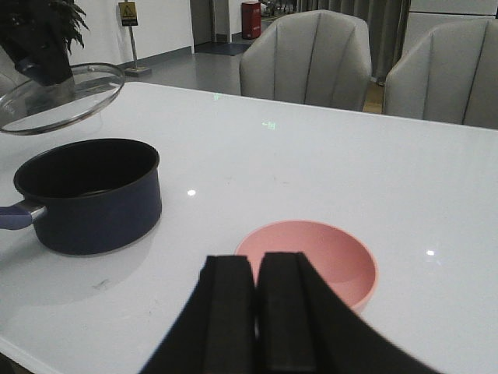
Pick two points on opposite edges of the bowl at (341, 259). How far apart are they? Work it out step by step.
Actual size ≈ 13.2 cm
Opposite edges: (245, 238), (376, 278)
Apparent size = √((376 - 245)² + (278 - 238)²) = 137 px
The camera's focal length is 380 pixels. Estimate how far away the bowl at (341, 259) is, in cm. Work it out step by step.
Depth = focal length · actual size / apparent size = 380 · 13.2 / 137 = 36.6 cm
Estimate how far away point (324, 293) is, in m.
0.090
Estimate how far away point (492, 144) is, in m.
0.745
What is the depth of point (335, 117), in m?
0.888
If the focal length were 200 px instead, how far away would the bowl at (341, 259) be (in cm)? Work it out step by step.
Depth = focal length · actual size / apparent size = 200 · 13.2 / 137 = 19.3 cm
